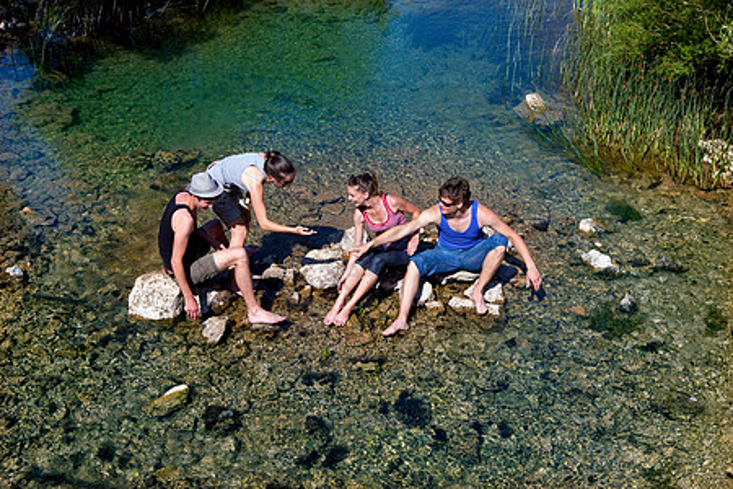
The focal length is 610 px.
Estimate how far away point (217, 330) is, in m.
6.398
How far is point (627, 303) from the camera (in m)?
6.670
